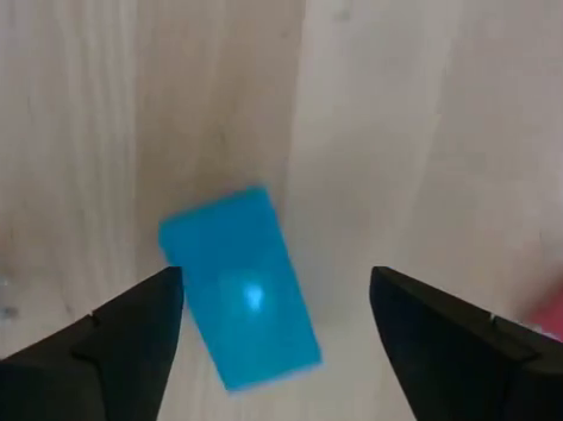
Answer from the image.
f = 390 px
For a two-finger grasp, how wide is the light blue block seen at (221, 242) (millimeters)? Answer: 33 mm.
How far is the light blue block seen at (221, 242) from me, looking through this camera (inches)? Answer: 4.4 in.
